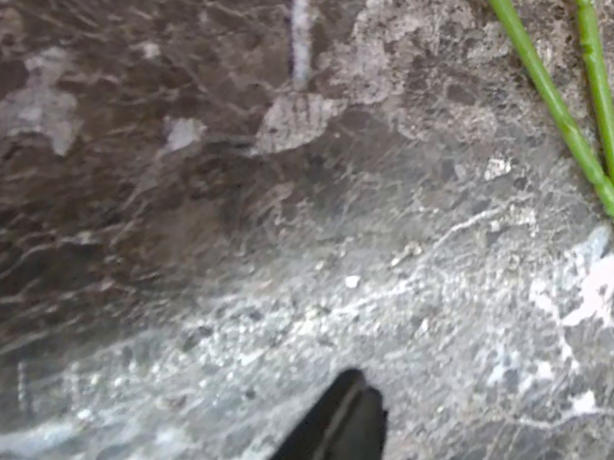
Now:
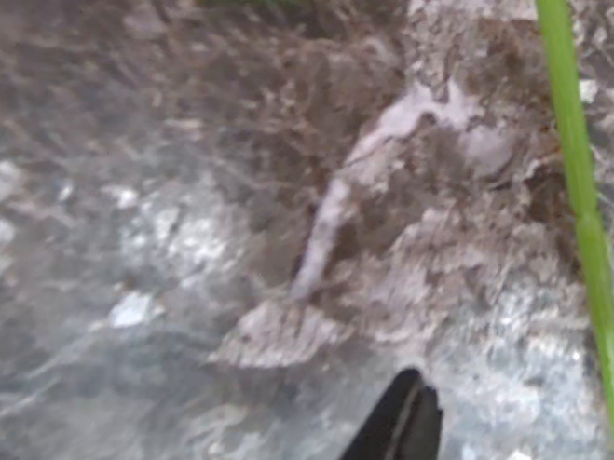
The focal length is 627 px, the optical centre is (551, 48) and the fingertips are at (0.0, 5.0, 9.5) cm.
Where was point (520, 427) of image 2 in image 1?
[488, 140]
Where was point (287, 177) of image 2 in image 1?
[261, 1]
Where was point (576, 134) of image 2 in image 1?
out of view
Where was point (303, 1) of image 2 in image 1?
out of view
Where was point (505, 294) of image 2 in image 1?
[443, 44]
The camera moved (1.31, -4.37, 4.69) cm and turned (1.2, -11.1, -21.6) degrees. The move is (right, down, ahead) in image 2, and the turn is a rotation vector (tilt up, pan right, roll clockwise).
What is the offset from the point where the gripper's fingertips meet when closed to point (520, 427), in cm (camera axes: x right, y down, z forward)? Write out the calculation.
Same point in image 1: (488, 140)
Lens distortion: small
Corrected for the turn = (488, 140) rotated by (-1.2, 11.1, 21.6) degrees = (575, 146)
Parallax in y = 146 - 427 = -281 px
Pixels from centre = 146 - 48 = 98 px
Depth = (focal length * move down - pixels from centre * move ahead) / parallax = (627 * (-4.37) - 98 * 4.69) / (-281) = (-2739.99 - 459.62) / (-281) = -3199.61 / (-281) = 11.4 cm
Right of the camera ≈ -0.6 cm
Down from the camera ≈ 6.5 cm
From the fingertips = (right, down, depth) - fingertips = (-0.6, 6.5, 11.4) - (0.0, 5.0, 9.5) = (-0.6, 1.5, 1.9) cm
Is that point where the fingertips would close? no
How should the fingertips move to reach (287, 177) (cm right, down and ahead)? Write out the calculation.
Same point in image 1: (261, 1)
Lens distortion: small
Corrected for the turn = (261, 1) rotated by (-1.2, 11.1, 21.6) degrees = (428, -59)
Parallax in y = -59 - 177 = -236 px
Pixels from centre = -59 - 48 = -107 px
Depth = (focal length * move down - pixels from centre * move ahead) / parallax = (627 * (-4.37) - (-107) * 4.69) / (-236) = (-2739.99 - (-501.83)) / (-236) = -2238.16 / (-236) = 9.5 cm
Right of the camera ≈ -4.0 cm
Down from the camera ≈ 1.8 cm
From the fingertips = (right, down, depth) - fingertips = (-4.0, 1.8, 9.5) - (0.0, 5.0, 9.5) = (-4.0, -3.2, 0.0) cm
Is that point where the fingertips would close? no
